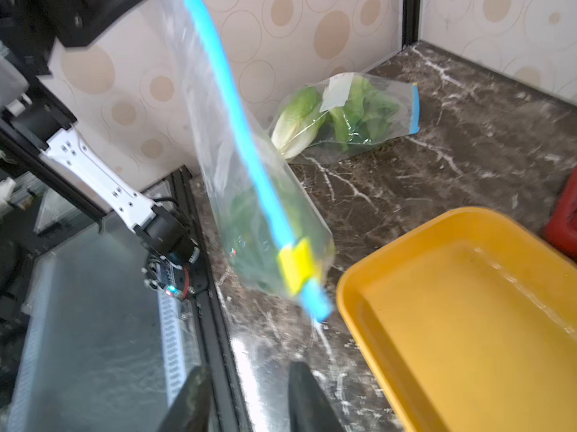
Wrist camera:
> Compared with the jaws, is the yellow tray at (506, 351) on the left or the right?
Right
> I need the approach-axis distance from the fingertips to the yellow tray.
Roughly 18.4 centimeters
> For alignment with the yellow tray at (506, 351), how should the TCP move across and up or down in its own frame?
Right 32.0 centimeters, down 20.5 centimeters
